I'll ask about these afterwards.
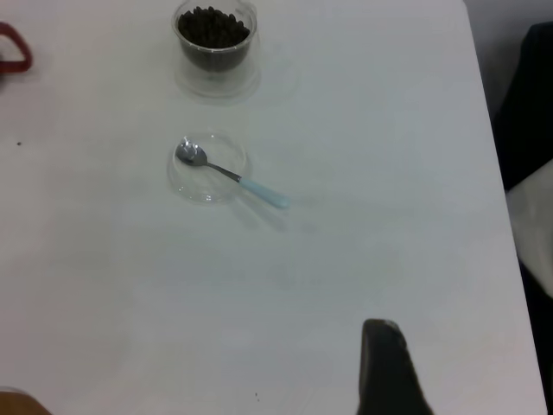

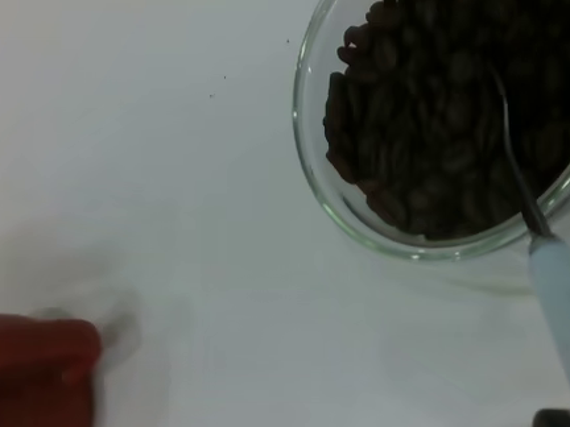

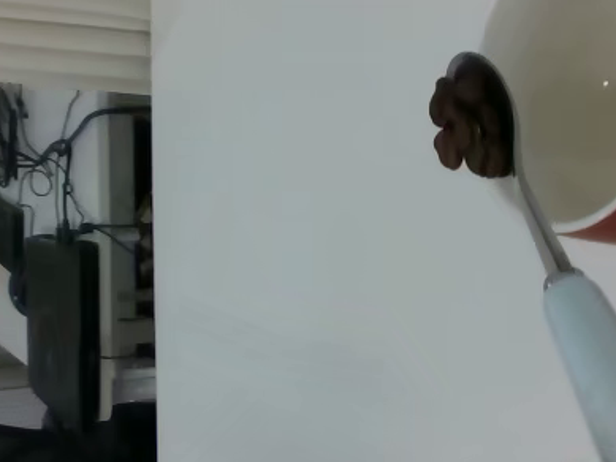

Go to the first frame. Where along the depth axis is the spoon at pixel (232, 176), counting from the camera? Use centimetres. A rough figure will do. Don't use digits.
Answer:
fifty-four centimetres
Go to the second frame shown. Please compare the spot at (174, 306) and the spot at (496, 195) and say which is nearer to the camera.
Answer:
the spot at (496, 195)
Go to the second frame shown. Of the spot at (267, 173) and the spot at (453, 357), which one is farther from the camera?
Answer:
the spot at (267, 173)
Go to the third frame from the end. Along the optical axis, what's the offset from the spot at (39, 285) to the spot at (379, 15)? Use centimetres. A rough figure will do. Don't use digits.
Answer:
twenty-two centimetres
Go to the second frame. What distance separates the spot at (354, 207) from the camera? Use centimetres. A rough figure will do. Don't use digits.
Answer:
twenty-one centimetres
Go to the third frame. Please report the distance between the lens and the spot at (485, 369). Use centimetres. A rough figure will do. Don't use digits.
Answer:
forty-two centimetres
